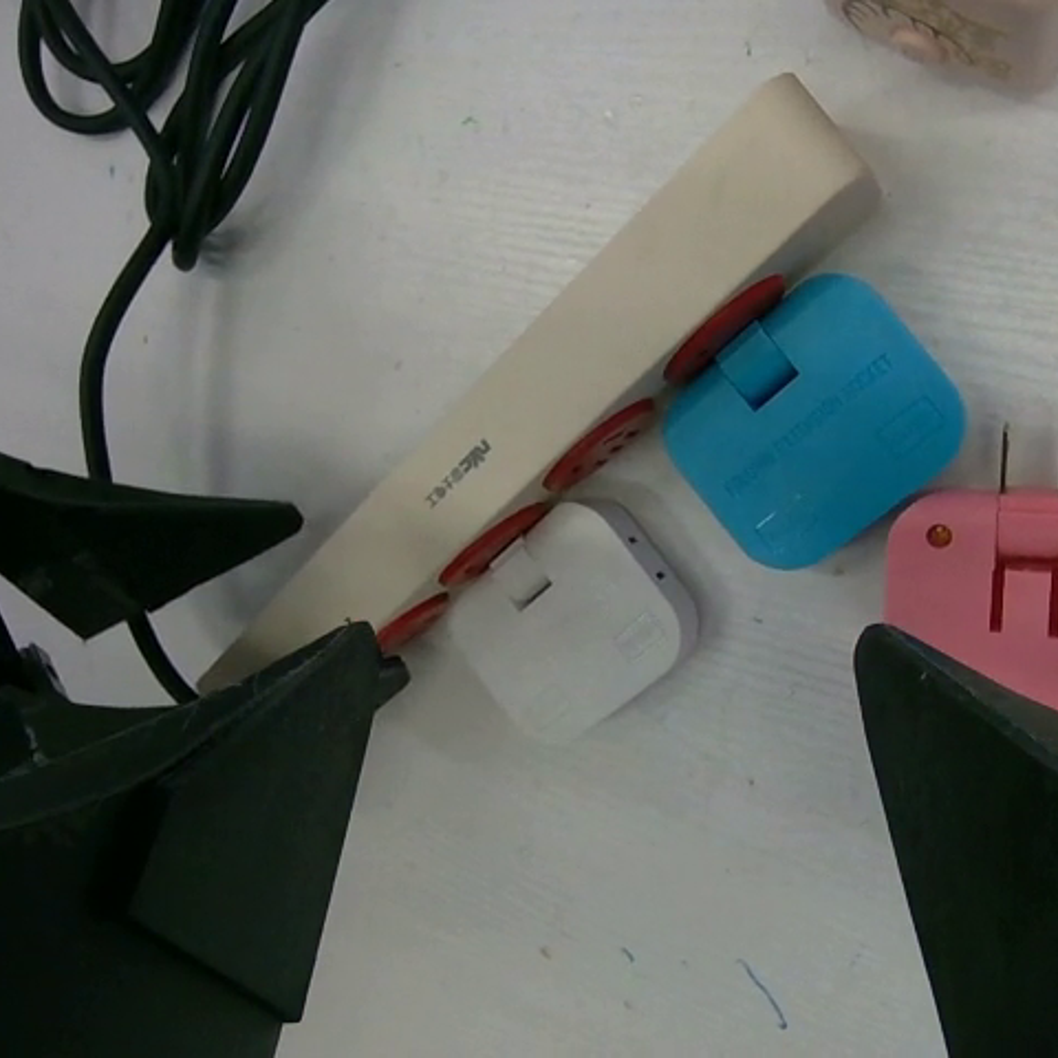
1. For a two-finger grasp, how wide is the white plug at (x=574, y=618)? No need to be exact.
7 cm
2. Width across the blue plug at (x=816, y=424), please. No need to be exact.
6 cm
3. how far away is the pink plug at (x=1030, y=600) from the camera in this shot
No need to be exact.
20 cm
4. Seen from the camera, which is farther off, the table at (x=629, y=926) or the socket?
the table
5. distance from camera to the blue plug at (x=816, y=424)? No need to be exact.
21 cm
